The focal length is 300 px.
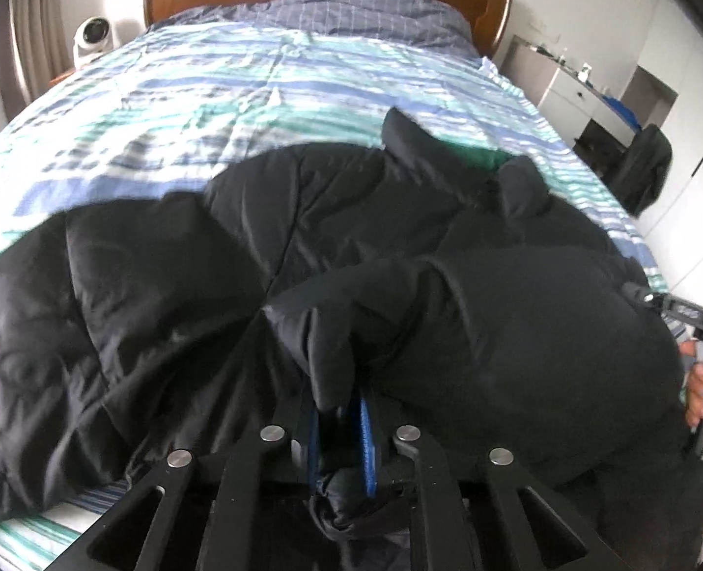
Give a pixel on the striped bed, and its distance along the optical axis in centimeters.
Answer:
(239, 96), 34.3 centimeters

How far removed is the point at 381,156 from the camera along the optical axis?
0.249m

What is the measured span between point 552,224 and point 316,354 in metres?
0.291

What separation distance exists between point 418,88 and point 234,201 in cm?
56.4

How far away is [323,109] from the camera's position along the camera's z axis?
0.358 meters

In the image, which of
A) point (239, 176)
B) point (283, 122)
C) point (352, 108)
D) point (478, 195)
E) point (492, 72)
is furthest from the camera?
point (492, 72)

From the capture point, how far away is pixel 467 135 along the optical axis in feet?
1.390

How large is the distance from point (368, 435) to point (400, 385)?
4.3cm

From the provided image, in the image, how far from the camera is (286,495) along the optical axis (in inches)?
2.41

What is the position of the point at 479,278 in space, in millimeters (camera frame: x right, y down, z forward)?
(66, -4, 148)

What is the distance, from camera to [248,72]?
41.7 cm

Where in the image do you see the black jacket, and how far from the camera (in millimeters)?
(153, 317), 117 millimeters

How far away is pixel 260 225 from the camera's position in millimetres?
179

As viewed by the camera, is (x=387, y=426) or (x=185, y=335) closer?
(x=387, y=426)

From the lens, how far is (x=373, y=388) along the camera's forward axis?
10.3 centimetres

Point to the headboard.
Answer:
(495, 25)

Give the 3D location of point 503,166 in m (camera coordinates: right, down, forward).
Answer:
(0.169, -0.133, 0.290)

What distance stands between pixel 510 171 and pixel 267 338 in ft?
0.995

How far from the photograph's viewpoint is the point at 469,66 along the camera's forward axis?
0.884m

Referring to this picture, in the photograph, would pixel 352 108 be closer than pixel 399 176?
No
